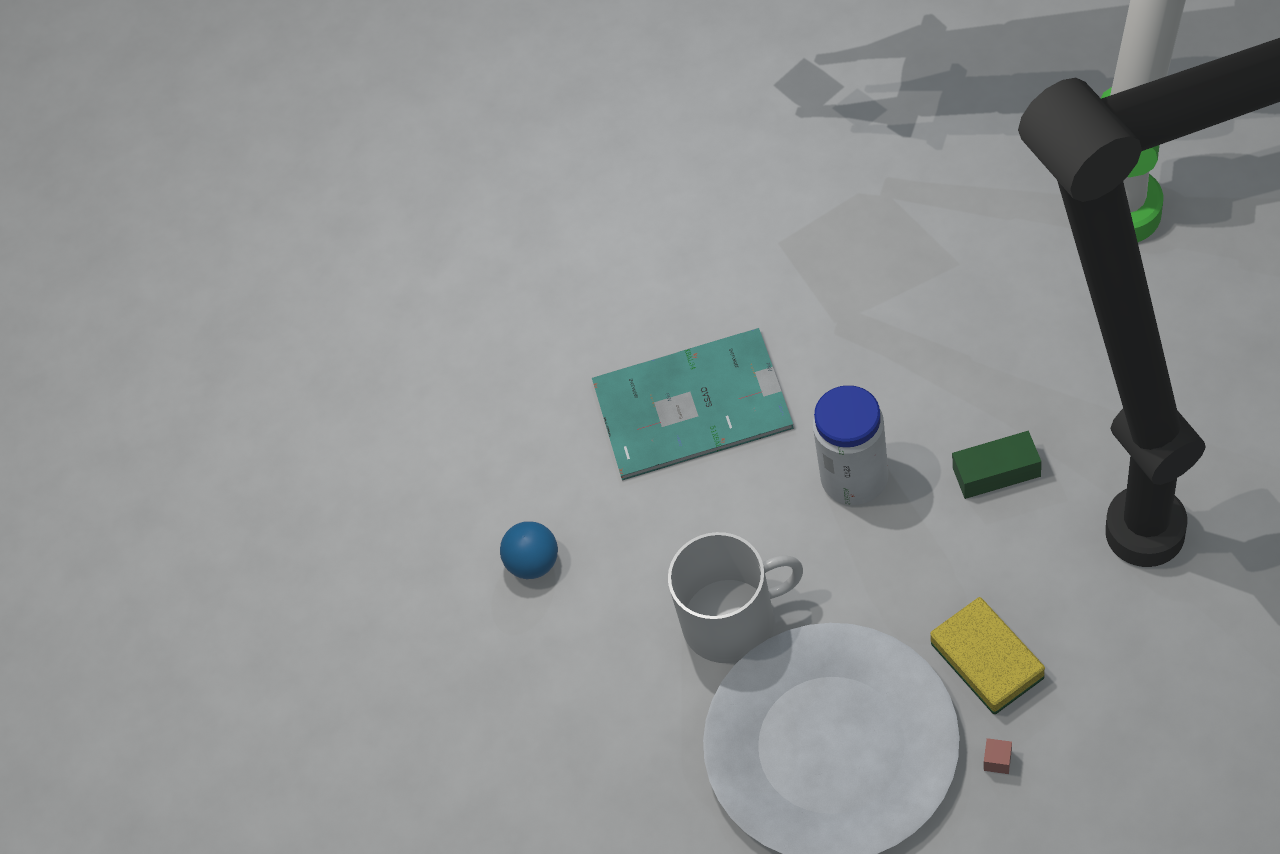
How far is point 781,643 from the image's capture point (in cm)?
193.3

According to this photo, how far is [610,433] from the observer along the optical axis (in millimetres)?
2087

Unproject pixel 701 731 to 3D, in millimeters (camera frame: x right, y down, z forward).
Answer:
(57, 284, 1916)

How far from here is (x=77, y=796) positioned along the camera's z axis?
6.483ft

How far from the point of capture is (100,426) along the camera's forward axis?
2196 mm

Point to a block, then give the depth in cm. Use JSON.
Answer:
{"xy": [996, 464], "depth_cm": 198.0}

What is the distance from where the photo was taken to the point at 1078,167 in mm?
1340

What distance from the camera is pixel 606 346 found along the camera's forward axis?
7.066 ft

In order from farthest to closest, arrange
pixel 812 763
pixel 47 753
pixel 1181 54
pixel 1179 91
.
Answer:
pixel 1181 54
pixel 47 753
pixel 812 763
pixel 1179 91

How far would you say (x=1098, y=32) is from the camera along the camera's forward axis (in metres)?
2.272

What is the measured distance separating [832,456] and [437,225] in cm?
58.0

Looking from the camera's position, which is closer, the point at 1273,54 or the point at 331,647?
the point at 1273,54

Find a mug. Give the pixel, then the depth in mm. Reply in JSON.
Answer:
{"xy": [722, 589], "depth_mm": 1984}

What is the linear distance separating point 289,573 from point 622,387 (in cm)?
38.6

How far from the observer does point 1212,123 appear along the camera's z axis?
1406 mm

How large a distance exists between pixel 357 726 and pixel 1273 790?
84.4 cm

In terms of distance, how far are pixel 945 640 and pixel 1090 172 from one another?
66.0cm

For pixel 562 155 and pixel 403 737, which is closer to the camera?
pixel 403 737

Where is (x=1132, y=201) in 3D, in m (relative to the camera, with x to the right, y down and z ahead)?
(0.499, -0.229, 2.086)
